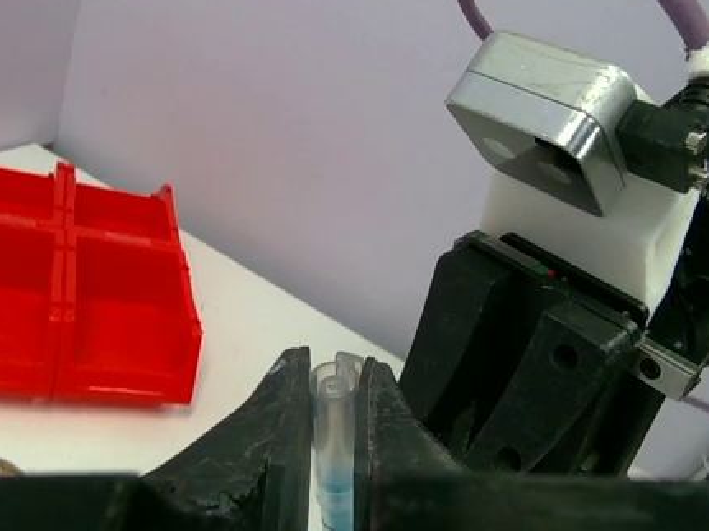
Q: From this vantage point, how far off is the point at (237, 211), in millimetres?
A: Somewhere near 893mm.
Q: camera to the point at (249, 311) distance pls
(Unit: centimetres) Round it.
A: Somewhere near 79cm.
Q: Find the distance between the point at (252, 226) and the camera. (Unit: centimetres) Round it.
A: Depth: 89cm.
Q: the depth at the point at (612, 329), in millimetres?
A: It's roughly 162mm from the lens.
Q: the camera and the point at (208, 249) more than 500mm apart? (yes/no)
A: Yes
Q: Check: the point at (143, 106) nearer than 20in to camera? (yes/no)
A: No
